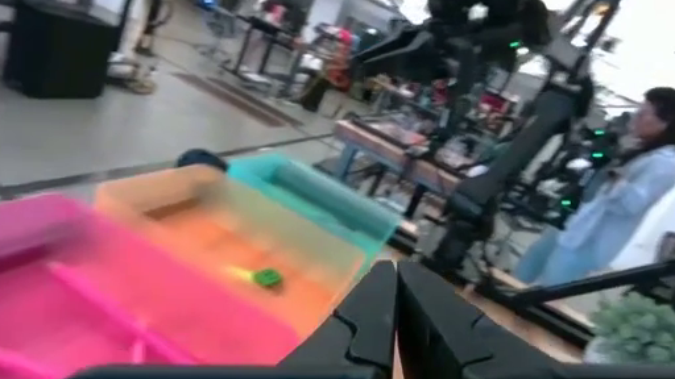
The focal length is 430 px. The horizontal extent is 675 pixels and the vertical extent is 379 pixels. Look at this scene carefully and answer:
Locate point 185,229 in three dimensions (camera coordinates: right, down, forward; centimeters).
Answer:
(-18.4, 4.9, 52.9)

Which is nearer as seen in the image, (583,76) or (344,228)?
(583,76)

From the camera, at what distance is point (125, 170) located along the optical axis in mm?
2466

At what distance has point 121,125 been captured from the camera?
3.02 meters

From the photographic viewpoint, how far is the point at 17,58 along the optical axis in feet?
9.10

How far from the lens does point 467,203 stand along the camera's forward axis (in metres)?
0.70

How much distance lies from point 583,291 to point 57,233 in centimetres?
72.0

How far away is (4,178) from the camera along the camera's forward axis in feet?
6.38

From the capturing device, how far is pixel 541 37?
0.51 m

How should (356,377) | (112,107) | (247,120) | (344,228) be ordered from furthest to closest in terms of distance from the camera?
(247,120) → (112,107) → (344,228) → (356,377)

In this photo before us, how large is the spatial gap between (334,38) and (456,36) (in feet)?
15.04

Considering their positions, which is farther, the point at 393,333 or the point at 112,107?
the point at 112,107

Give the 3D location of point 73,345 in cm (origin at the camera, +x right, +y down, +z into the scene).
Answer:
(-19.7, 11.7, 32.3)

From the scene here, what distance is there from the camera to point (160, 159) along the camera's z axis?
2780 mm

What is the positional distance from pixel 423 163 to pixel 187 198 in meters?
1.28

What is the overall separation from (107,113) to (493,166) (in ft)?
10.11

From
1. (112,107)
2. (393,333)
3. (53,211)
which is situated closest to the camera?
(393,333)

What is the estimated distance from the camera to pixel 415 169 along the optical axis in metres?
1.73

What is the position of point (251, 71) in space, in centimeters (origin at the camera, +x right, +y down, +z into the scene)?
(-102.4, -140.9, 524.6)

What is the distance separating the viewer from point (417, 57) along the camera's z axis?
0.56 m

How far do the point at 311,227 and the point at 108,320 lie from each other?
25.4 cm

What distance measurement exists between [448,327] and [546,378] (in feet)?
0.10

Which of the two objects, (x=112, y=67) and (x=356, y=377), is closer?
(x=356, y=377)
